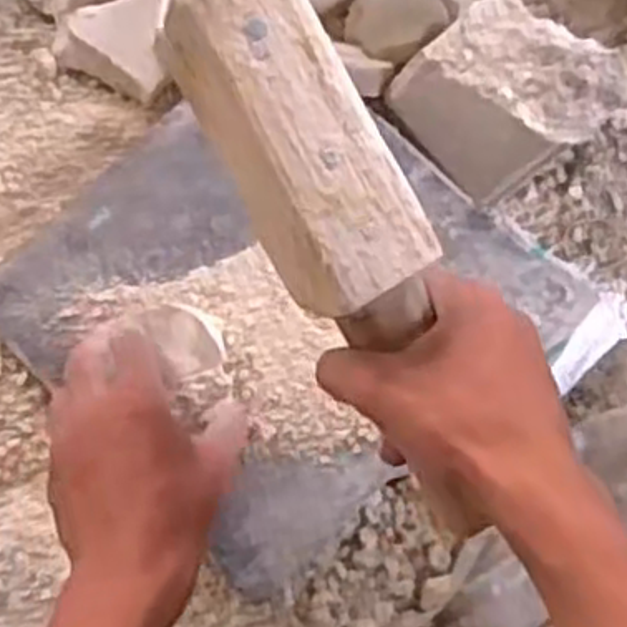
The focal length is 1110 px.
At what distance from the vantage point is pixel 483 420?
0.425 metres

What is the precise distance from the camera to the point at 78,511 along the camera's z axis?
1.672ft

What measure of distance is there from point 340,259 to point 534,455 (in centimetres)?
10.3

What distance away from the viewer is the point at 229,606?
0.626m

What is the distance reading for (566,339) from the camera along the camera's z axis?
2.223 ft

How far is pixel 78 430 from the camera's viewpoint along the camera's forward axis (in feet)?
1.703

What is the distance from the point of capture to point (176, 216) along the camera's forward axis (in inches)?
25.44

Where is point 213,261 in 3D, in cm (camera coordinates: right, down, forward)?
(-5.7, -3.0, 64.0)

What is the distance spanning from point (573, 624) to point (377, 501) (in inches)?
10.45

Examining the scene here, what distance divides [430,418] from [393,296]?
2.30 inches

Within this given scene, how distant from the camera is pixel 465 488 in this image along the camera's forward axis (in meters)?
0.428

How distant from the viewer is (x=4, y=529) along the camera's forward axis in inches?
24.21

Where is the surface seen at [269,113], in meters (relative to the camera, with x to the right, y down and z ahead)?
(-0.016, -0.075, 0.414)

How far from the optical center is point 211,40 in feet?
1.354

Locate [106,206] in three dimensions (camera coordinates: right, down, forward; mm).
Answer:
(-120, -63, 648)
